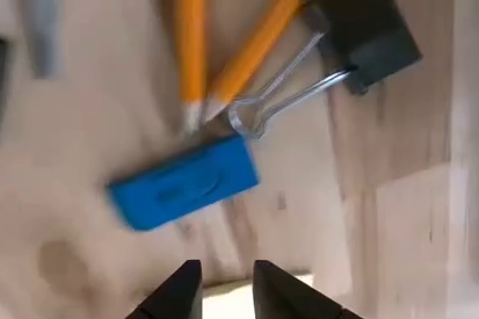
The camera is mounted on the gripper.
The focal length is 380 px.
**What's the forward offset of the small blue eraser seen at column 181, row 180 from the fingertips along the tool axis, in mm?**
24

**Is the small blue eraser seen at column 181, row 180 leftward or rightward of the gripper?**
left

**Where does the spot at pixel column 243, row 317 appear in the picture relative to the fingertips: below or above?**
below

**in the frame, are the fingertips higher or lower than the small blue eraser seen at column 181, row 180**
lower

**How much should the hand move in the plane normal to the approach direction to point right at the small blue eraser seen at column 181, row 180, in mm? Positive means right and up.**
[-16, 21]

